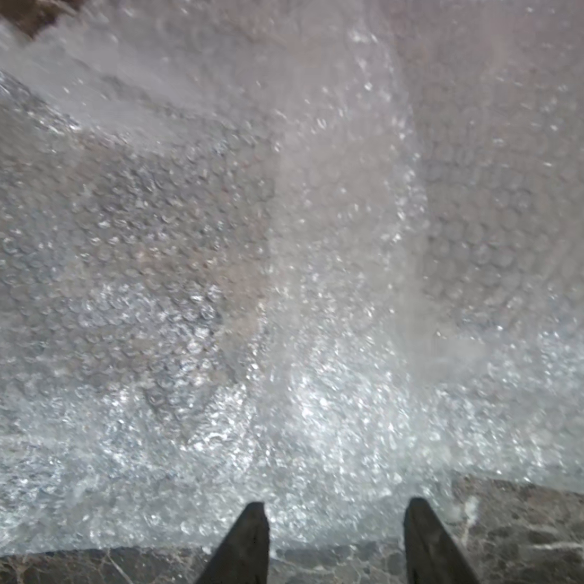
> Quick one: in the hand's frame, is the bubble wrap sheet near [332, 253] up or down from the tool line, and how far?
3 centimetres up
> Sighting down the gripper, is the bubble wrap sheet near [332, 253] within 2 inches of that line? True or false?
true
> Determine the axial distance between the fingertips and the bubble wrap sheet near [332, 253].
approx. 13 centimetres
